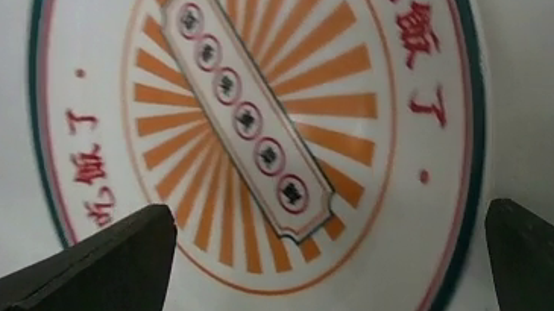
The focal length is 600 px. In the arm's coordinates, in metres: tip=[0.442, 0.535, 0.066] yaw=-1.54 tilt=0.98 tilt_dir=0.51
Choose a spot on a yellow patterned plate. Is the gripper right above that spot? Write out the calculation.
Yellow patterned plate: at (258, 55)
Where the gripper would land: (362, 205)
Error right in the picture ~ -0.034 m
Error up in the picture ~ 0.042 m
Picture right, in the arm's axes = (cos(yaw), sin(yaw)) = (cos(-1.54), sin(-1.54)) = (0.031, -1.000)
Picture up, in the arm's axes = (-sin(yaw), cos(yaw)) = (1.000, 0.031)
Move = error right * picture right + error up * picture up = -0.034 * (0.031, -1.000) + 0.042 * (1.000, 0.031) = (0.041, 0.035) m
Goal = tip + move = (0.442, 0.535) + (0.041, 0.035) = (0.483, 0.570) m
Distance to move = sqrt(0.041**2 + 0.035**2) = 0.054 m
Lined up (within 0.02 m)? 0.054 >= 0.02, so no
